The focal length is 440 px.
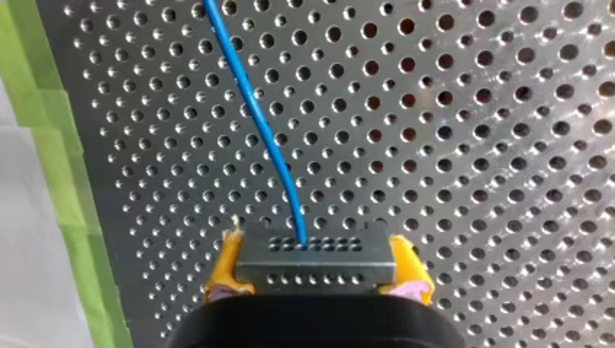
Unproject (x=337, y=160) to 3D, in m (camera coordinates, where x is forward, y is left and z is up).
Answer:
(0.277, -0.018, 0.017)

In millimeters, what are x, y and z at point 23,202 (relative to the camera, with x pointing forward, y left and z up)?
(361, 235, -13)

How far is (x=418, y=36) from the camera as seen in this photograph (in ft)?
0.781

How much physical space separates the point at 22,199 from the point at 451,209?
33.5cm

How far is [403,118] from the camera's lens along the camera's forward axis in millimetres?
257

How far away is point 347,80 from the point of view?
0.840 ft

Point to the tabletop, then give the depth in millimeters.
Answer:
(470, 145), 255 millimeters

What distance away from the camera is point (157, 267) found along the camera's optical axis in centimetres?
35.1

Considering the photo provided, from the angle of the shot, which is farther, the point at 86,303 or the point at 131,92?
the point at 86,303

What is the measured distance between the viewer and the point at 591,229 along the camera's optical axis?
0.257 meters

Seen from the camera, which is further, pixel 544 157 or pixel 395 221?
pixel 395 221

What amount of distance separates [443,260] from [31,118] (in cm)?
31.0

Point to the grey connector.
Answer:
[315, 266]

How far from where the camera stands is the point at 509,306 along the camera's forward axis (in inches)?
11.53

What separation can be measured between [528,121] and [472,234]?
0.077m

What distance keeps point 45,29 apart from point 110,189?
11.6 cm

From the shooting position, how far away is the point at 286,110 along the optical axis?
27.2 cm

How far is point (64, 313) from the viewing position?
1.327 feet

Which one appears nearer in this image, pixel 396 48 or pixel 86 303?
pixel 396 48
